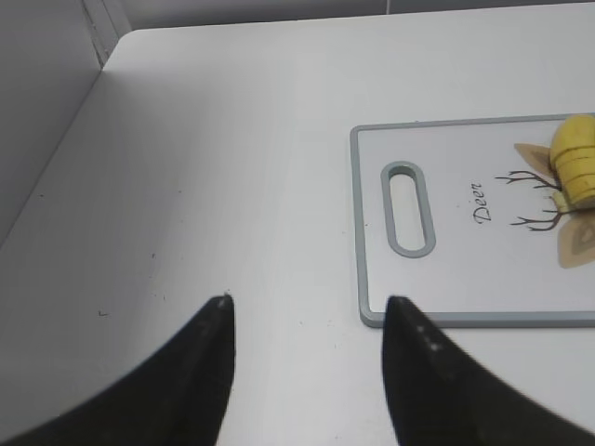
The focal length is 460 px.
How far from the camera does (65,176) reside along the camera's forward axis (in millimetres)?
483

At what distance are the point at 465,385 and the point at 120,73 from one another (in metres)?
0.611

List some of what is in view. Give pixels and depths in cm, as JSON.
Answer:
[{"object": "board", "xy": [445, 242], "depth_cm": 38.0}]

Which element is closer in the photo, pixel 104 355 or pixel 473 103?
pixel 104 355

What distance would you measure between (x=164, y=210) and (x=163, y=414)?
1.269 feet

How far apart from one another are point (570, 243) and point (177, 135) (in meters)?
0.393

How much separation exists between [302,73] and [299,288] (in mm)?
294

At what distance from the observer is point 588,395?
0.993 ft

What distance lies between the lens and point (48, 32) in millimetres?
500

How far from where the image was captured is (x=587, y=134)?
40.1 cm

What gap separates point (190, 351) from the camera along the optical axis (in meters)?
0.088

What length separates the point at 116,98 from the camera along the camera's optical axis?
56.2 cm

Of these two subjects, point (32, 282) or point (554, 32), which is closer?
point (32, 282)

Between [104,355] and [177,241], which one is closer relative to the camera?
[104,355]

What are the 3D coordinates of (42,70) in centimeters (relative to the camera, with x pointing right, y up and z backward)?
(-27.1, 14.5, -49.0)

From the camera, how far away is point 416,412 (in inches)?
3.58

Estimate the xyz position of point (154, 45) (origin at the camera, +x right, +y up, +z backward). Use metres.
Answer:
(-0.196, 0.220, -0.630)

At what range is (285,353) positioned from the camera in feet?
1.110
